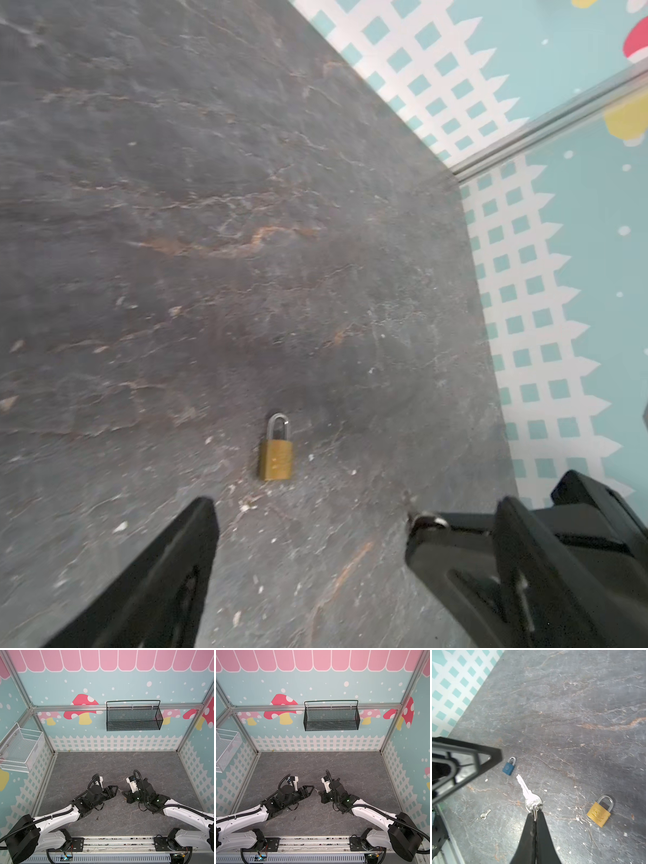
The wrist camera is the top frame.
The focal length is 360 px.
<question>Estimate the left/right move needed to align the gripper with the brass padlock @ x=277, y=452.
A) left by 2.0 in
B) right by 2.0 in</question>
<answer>A)</answer>
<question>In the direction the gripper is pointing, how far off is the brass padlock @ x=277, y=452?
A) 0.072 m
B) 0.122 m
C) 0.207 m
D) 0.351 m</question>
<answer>B)</answer>
